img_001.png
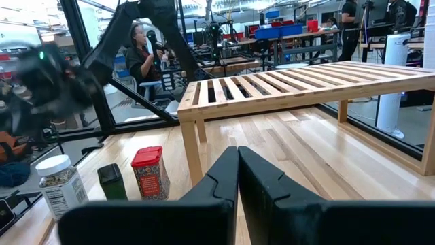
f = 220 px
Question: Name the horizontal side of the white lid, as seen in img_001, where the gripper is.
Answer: Right.

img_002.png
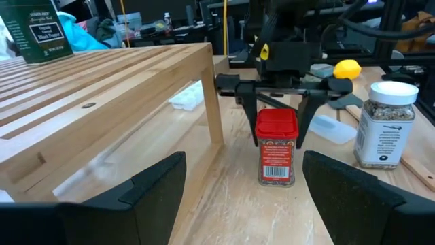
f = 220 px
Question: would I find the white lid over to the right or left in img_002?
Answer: Right.

